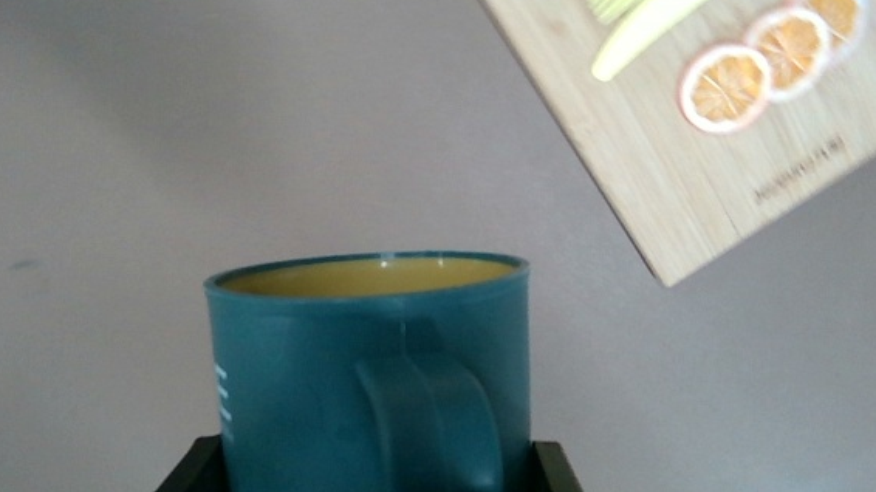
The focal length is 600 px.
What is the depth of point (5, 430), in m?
0.46
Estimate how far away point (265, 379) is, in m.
0.12
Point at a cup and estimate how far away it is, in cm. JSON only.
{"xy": [372, 372], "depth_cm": 11.1}
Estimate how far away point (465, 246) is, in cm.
44.1
